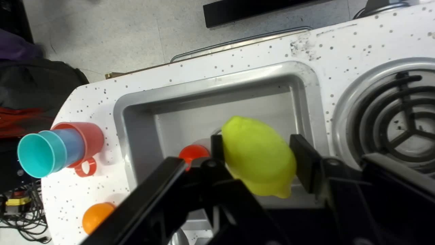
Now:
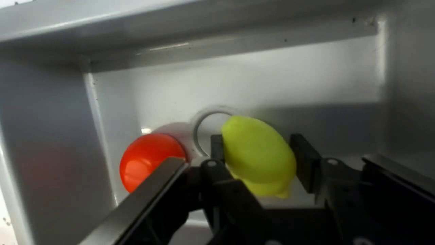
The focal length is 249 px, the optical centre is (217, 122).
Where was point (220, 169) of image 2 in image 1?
on the gripper
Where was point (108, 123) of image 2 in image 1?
[165, 140]
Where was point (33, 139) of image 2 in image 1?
[135, 148]
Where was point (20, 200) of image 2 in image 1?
[131, 178]
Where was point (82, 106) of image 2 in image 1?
[152, 131]
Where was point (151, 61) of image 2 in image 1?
[189, 107]
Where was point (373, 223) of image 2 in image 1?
on the gripper
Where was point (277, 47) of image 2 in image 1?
[249, 98]
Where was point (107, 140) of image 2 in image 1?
[164, 150]
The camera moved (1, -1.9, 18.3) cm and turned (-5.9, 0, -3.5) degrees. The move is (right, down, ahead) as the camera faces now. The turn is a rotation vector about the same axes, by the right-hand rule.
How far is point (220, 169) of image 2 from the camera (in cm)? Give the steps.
Match in image 1: it moves with the camera, so can't triangulate
Depth by eye ~ 11.5 cm
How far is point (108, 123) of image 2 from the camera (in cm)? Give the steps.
Match in image 1: (165, 140)
Lens distortion: small
With the camera's turn undone = (165, 140) rotated by (5.9, 0, 3.5) degrees = (165, 111)
Shift in x = 165 - 108 = 57 px
Pixels from centre = 165 - 217 = -52 px
Depth = (focal length * move right - pixels from centre * move ahead) / shift = (249 * 1 - (-52) * 18.3) / 57 = (249 - (-951.6)) / 57 = 1200.6 / 57 = 21.1 cm
